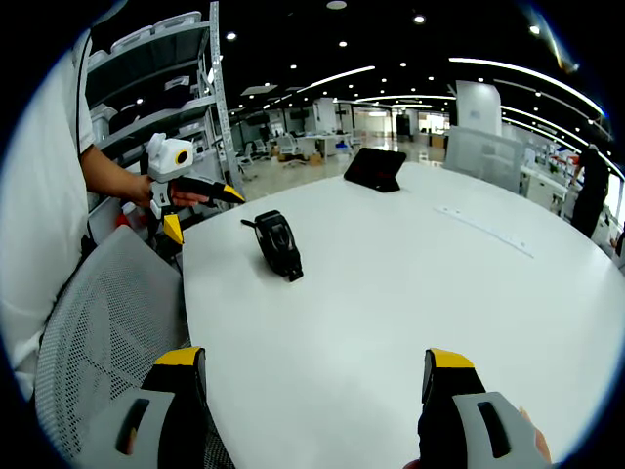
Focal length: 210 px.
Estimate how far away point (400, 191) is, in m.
0.547
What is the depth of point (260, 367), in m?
0.189
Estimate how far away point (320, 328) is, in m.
0.227
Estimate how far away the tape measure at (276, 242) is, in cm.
32.8
